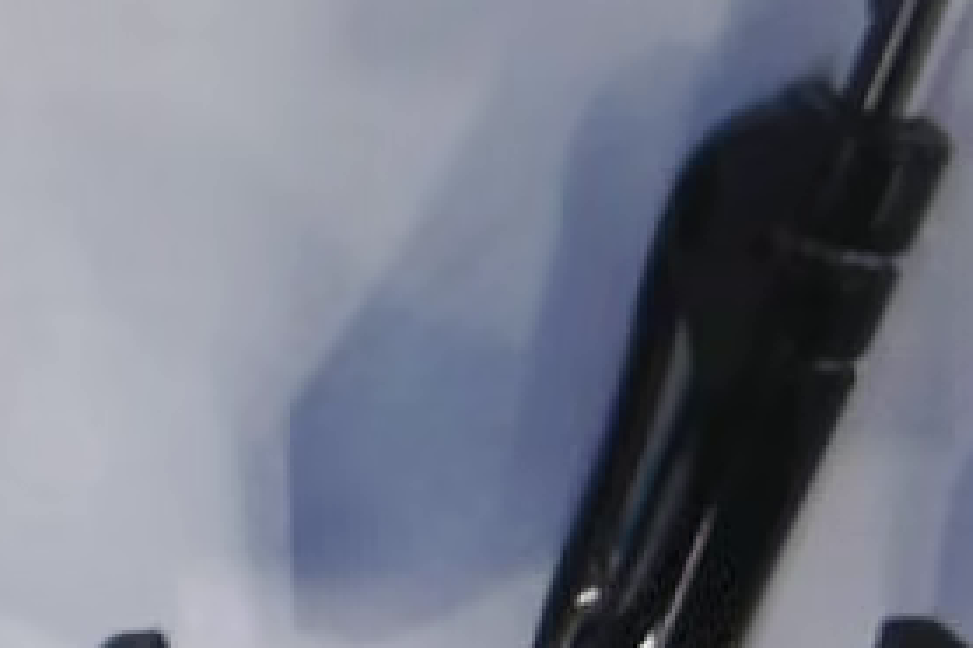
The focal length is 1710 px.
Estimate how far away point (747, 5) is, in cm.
11.3
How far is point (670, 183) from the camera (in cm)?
11.8
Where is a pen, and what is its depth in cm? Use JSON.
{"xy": [799, 204], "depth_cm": 10.9}
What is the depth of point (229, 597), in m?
0.14
